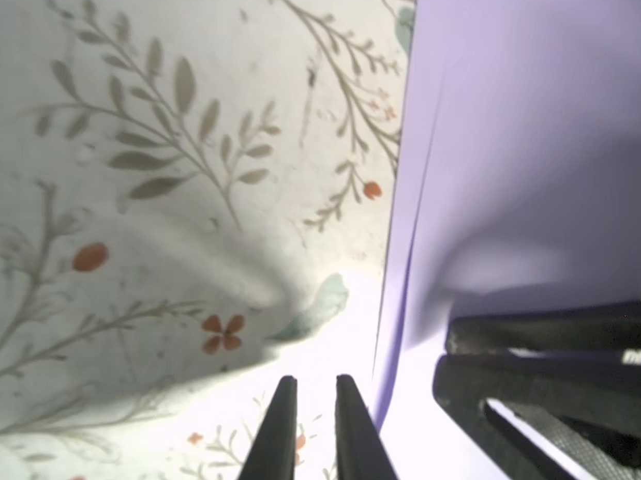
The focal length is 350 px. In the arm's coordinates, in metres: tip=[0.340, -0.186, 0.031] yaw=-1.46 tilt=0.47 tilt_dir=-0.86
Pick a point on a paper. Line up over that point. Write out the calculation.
Paper: at (542, 101)
Going straight down, the gripper lands at: (293, 355)
Gap right in the picture ≈ 0.084 m
Gap up in the picture ≈ 0.073 m
Picture right, in the arm's axes = (cos(yaw), sin(yaw)) = (cos(-1.46), sin(-1.46)) = (0.111, -0.994)
Picture up, in the arm's axes = (-sin(yaw), cos(yaw)) = (0.994, 0.111)
Move = gap right × picture right + gap up × picture up = 0.084 × (0.111, -0.994) + 0.073 × (0.994, 0.111) = (0.082, -0.075) m
Target = tip + move = (0.340, -0.186) + (0.082, -0.075) = (0.422, -0.261) m
Length of the move = √(0.082² + (-0.075)²) = 0.111 m
Already lined up (within 0.02 m)? 0.111 ≥ 0.02, so no
